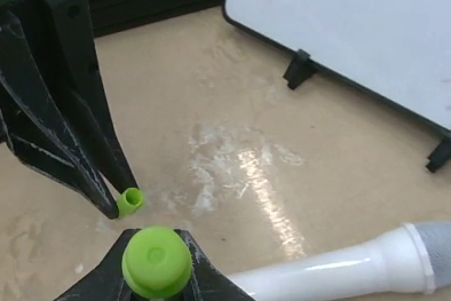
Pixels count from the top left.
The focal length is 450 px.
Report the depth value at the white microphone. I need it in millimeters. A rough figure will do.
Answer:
292 millimetres.
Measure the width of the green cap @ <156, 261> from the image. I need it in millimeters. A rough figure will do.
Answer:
14 millimetres.
